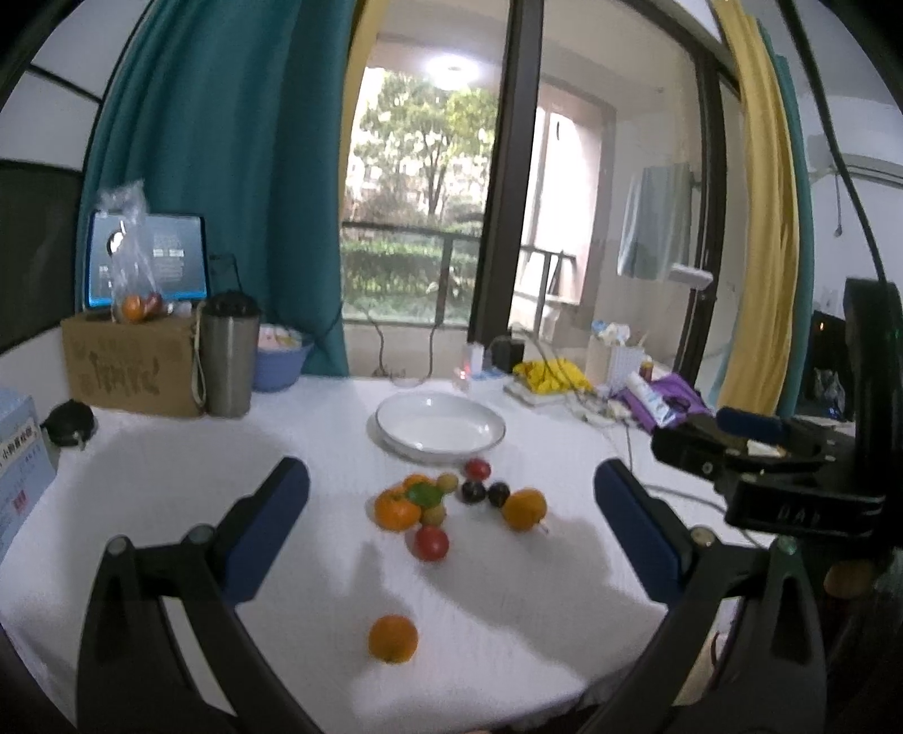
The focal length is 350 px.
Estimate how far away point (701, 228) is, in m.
0.92
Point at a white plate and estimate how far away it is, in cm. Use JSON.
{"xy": [428, 427], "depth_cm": 49.5}
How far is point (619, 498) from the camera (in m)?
0.09
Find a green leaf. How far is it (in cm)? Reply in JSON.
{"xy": [428, 495], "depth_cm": 30.8}
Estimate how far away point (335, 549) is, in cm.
25.7
